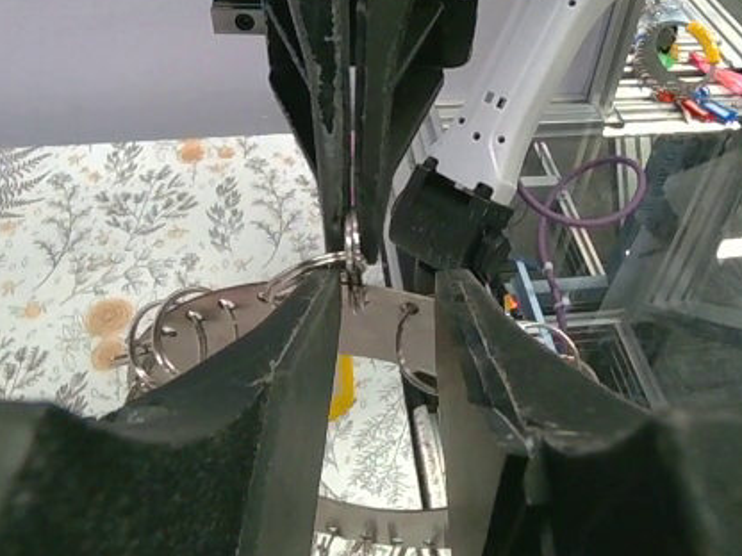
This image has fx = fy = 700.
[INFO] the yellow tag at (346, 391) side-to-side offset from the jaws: Left by 38 millimeters.
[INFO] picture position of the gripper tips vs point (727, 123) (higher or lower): Lower.
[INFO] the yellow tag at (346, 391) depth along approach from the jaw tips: 152 millimeters.
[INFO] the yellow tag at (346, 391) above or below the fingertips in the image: Below.
